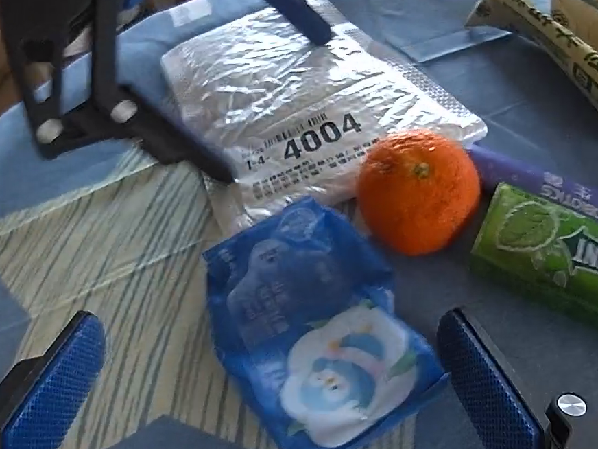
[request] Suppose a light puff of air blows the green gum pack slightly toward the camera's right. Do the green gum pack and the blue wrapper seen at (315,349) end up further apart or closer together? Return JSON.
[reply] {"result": "further apart"}
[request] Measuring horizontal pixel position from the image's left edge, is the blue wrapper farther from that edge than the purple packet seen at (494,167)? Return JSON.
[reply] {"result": "no"}
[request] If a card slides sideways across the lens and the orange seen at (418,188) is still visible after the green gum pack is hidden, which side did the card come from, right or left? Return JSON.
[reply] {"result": "right"}
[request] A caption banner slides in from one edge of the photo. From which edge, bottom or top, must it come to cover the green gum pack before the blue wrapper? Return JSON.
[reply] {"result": "top"}
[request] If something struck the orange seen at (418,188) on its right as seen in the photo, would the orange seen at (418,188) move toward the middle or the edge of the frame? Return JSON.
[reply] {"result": "the middle"}
